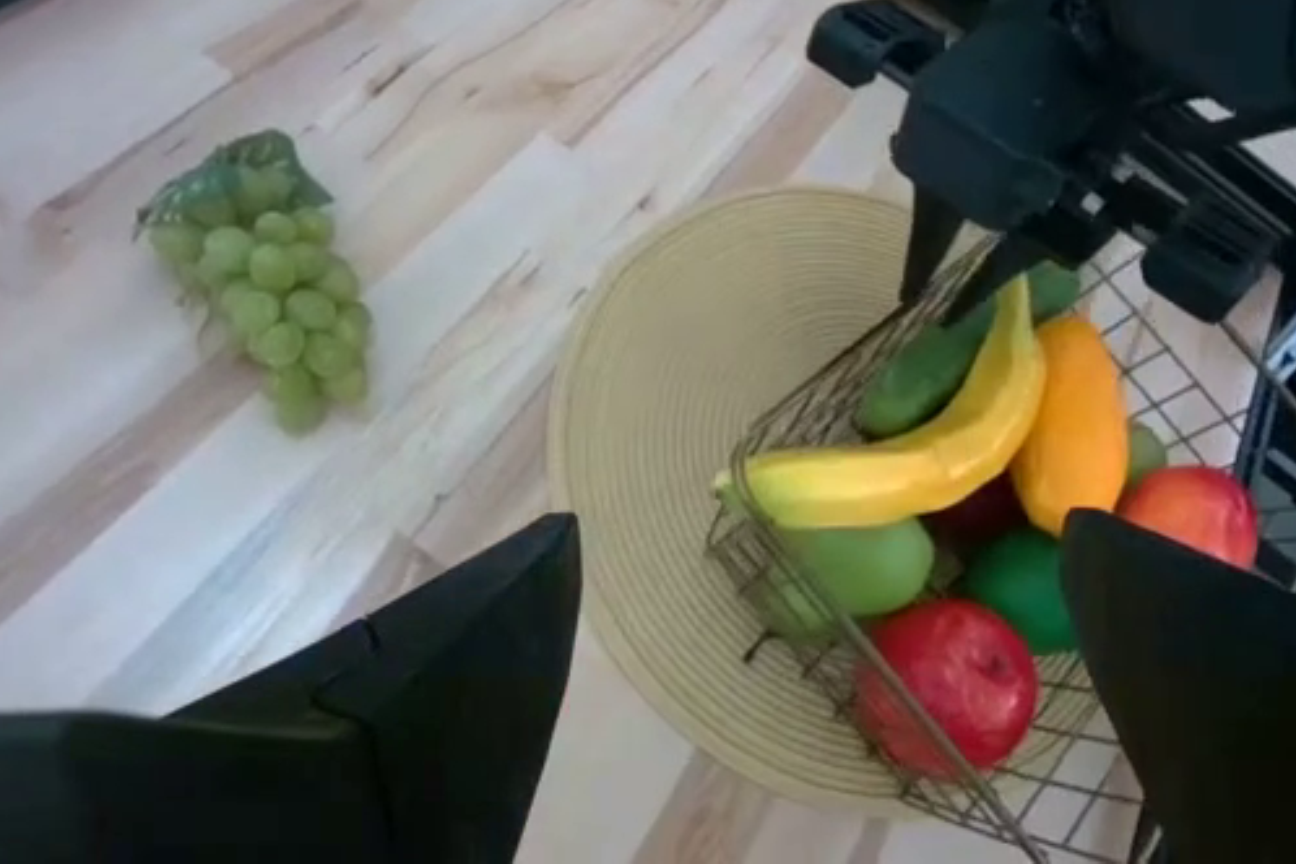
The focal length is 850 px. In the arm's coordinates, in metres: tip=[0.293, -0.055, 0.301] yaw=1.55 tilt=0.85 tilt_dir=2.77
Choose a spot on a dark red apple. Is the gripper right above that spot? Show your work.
Dark red apple: at (1185, 503)
Spot straight below the gripper: (513, 724)
Offset right in the picture ≈ 0.275 m
Offset up in the picture ≈ 0.092 m
Picture right, in the arm's axes = (cos(yaw), sin(yaw)) = (cos(1.55), sin(1.55)) = (0.021, 1.000)
Picture up, in the arm's axes = (-sin(yaw), cos(yaw)) = (-1.000, 0.021)
Move = offset right * picture right + offset up * picture up = 0.275 * (0.021, 1.000) + 0.092 * (-1.000, 0.021) = (-0.086, 0.277) m
Target = tip + move = (0.293, -0.055) + (-0.086, 0.277) = (0.207, 0.222) m
Distance to move = sqrt((-0.086)^2 + 0.277^2) = 0.290 m
Lined up (within 0.02 m)? 0.290 >= 0.02, so no
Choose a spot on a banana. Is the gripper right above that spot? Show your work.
Banana: at (860, 485)
Spot straight below the gripper: (513, 724)
Offset right in the picture ≈ 0.113 m
Offset up in the picture ≈ 0.085 m
Picture right, in the arm's axes = (cos(yaw), sin(yaw)) = (cos(1.55), sin(1.55)) = (0.021, 1.000)
Picture up, in the arm's axes = (-sin(yaw), cos(yaw)) = (-1.000, 0.021)
Move = offset right * picture right + offset up * picture up = 0.113 * (0.021, 1.000) + 0.085 * (-1.000, 0.021) = (-0.083, 0.115) m
Target = tip + move = (0.293, -0.055) + (-0.083, 0.115) = (0.210, 0.060) m
Distance to move = sqrt((-0.083)^2 + 0.115^2) = 0.142 m
Lined up (within 0.02 m)? 0.142 >= 0.02, so no
